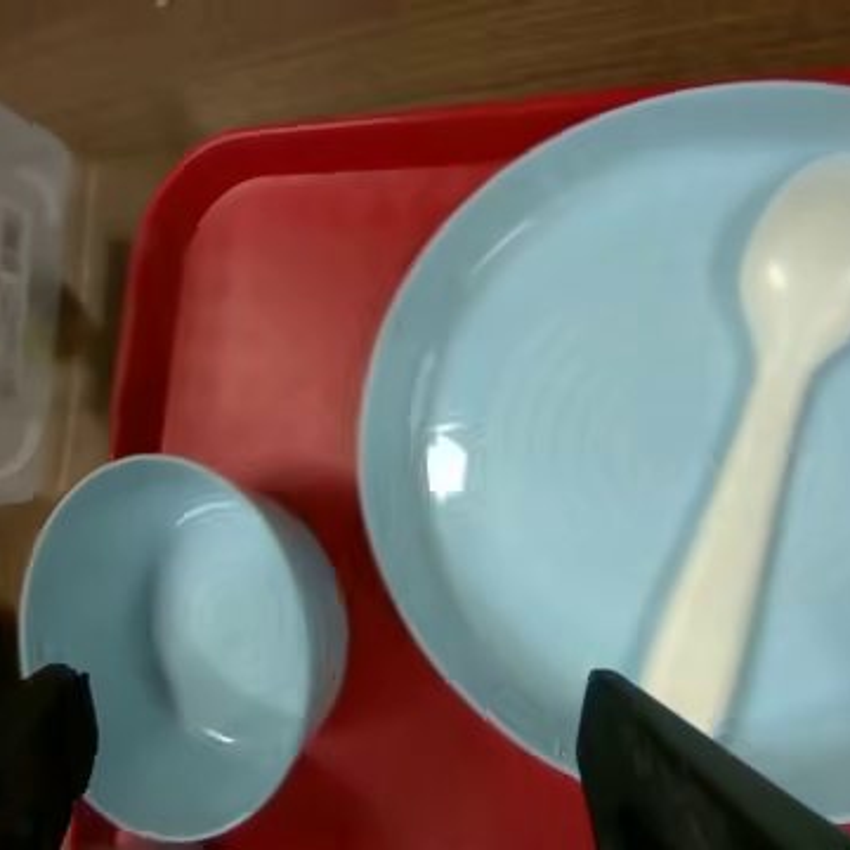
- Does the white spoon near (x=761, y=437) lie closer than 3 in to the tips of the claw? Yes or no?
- no
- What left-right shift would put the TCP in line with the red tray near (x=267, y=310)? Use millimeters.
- Just about 23 mm to the left.
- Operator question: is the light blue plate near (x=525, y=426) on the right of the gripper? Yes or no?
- yes
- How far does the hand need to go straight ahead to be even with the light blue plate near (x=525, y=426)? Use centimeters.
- 13.9 cm from the fingertips.
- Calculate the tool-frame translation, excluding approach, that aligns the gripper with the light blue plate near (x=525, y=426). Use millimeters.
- Move the gripper 59 mm to the right and 26 mm down.
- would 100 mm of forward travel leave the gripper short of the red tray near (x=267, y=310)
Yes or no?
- yes
